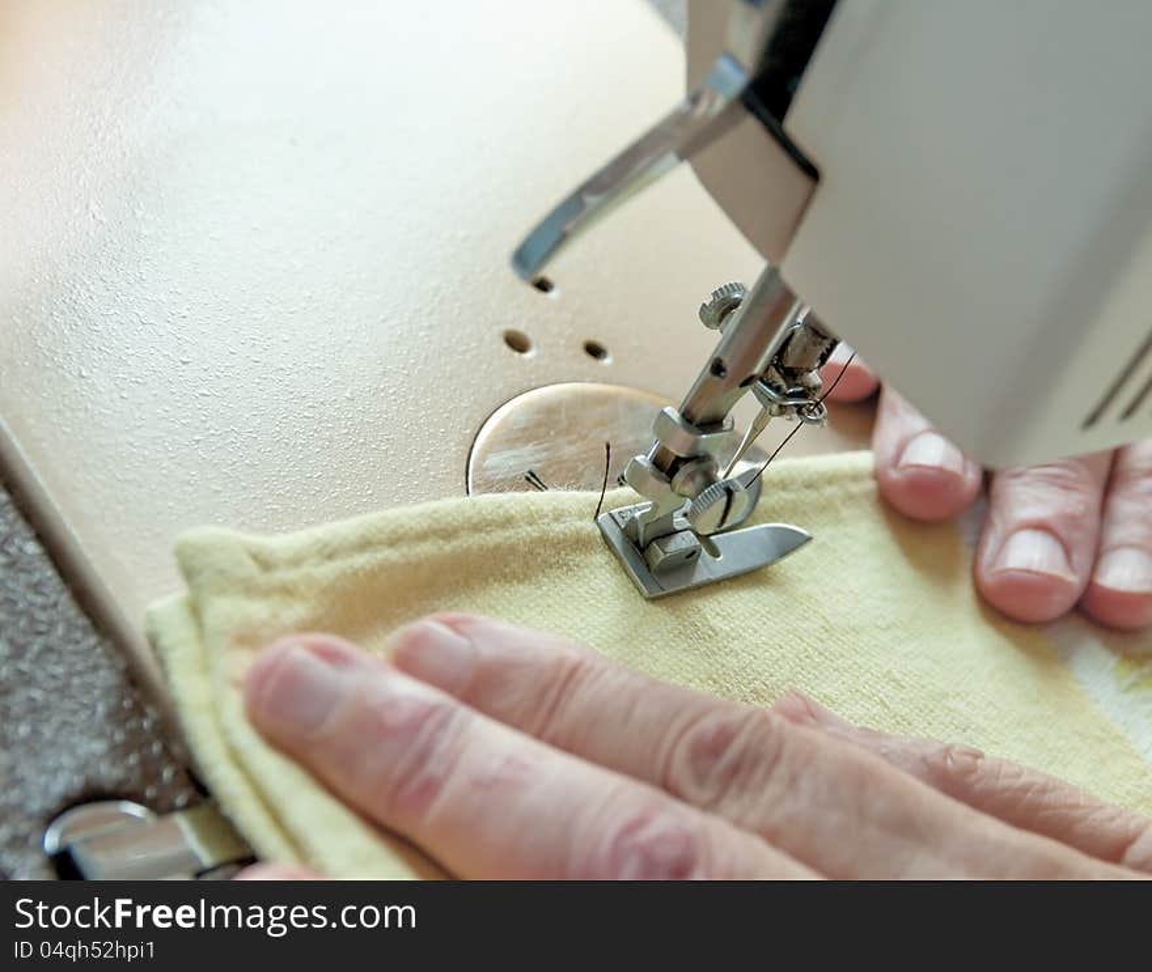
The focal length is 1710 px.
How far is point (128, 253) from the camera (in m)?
0.28
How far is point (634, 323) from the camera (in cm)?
30.9
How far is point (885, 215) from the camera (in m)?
0.21
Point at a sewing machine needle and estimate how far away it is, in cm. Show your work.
Location: (749, 438)
Opposite edges: (724, 478), (767, 410)
Apparent size = sqrt((767 - 724)^2 + (478 - 410)^2) = 80 px
True size ≈ 1.3 cm
Depth = focal length * true size / apparent size = 1710 * 1.3 / 80 = 27.8 cm
